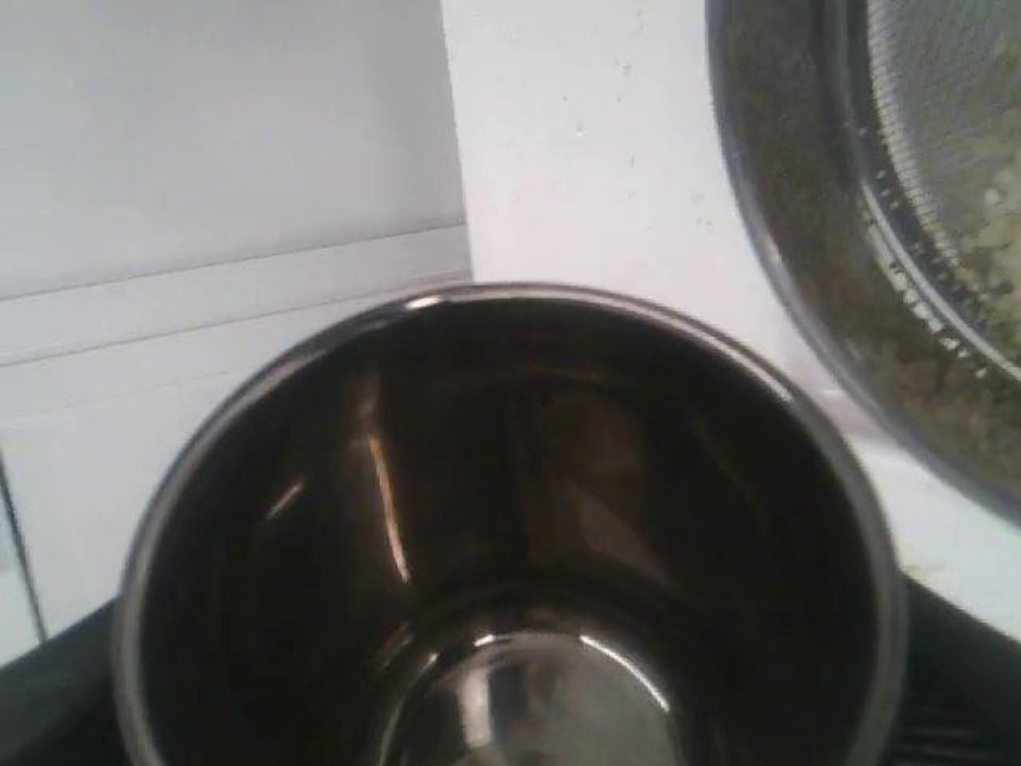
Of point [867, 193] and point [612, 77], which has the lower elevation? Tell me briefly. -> It's point [612, 77].
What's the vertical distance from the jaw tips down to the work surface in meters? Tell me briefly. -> I'd estimate 0.156 metres.
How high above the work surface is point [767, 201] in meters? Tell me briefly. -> It's 0.051 metres up.
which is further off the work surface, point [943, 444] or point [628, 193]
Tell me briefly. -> It's point [943, 444].
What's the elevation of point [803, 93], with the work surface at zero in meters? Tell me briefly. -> It's 0.033 metres up.
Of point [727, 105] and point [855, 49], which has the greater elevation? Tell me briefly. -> It's point [727, 105].
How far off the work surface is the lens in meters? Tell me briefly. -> It's 0.198 metres up.
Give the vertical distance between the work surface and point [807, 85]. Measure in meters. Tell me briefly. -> It's 0.031 metres up.
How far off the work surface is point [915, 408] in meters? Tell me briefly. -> It's 0.043 metres up.
